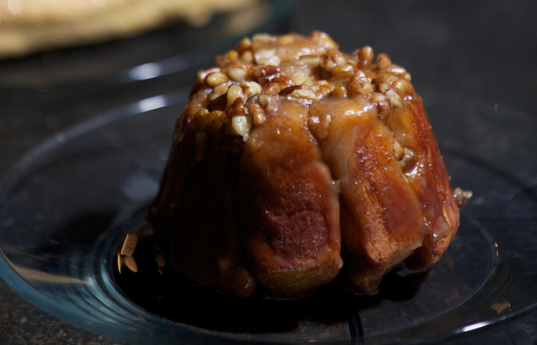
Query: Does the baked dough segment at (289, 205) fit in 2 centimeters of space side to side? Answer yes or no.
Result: no
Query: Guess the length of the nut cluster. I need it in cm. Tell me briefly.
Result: It measures roughly 6.6 centimeters.
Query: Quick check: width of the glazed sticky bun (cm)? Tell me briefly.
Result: About 8.7 centimeters, judging by the image.
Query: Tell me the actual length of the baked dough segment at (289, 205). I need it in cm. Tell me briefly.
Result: 5.8 centimeters.
